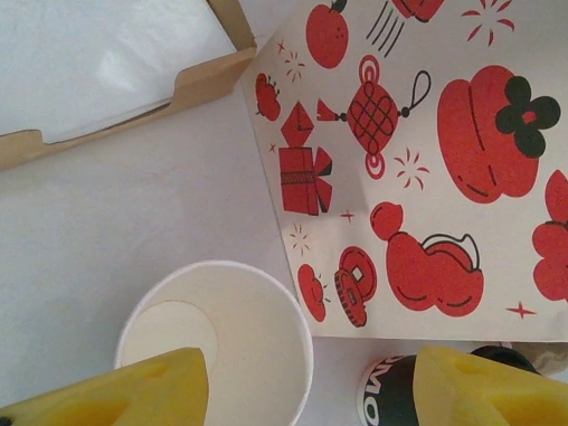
**I'd like the distance from the camera to the surface at (492, 170). Answer in a sentence.**
It's about 0.17 m away.

**I'd like the distance from the camera to the surface at (397, 163). Answer in a sentence.**
It's about 0.21 m away.

**I'd like the distance from the camera to the surface at (476, 328). Answer in a sentence.**
It's about 0.19 m away.

